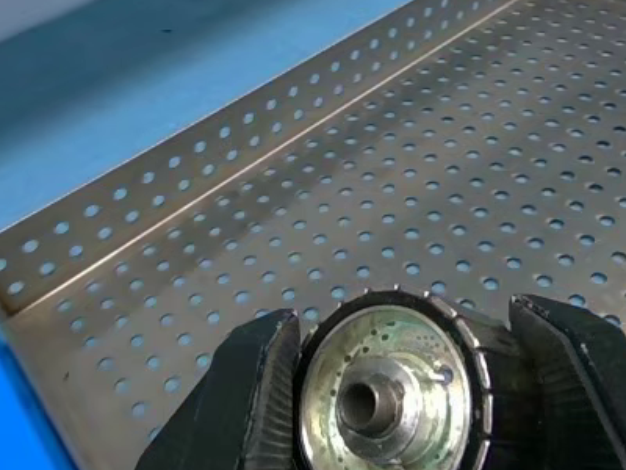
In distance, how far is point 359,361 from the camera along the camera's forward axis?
9.1 cm

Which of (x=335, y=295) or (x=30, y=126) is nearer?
(x=335, y=295)

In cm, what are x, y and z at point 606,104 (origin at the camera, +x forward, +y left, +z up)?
(32.1, -15.8, 7.0)

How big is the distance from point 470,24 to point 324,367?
348mm

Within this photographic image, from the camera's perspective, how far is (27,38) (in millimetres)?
507

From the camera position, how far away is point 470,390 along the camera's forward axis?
0.084 meters

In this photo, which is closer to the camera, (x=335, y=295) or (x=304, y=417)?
(x=304, y=417)

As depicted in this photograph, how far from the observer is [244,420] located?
72 mm

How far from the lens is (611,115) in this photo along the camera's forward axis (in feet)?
1.031

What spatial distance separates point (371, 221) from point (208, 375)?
216 mm

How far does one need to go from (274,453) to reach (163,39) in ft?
1.462

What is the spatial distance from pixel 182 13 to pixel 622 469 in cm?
49.7

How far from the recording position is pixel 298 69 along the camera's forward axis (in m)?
0.329

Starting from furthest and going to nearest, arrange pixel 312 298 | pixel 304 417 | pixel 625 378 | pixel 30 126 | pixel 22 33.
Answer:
pixel 22 33, pixel 30 126, pixel 312 298, pixel 304 417, pixel 625 378

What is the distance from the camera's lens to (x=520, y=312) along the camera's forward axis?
96 mm

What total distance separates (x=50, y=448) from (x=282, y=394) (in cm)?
12.0

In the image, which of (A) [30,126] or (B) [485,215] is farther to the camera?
(A) [30,126]

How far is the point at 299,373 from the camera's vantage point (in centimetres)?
9.8

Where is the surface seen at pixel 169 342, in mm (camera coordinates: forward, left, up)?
(263, 60, -45)

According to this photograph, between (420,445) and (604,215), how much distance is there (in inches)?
8.66

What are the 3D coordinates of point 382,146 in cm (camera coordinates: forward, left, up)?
(32.8, -3.8, 4.7)

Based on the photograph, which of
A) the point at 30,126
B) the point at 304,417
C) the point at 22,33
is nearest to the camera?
the point at 304,417

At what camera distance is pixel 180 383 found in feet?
0.817
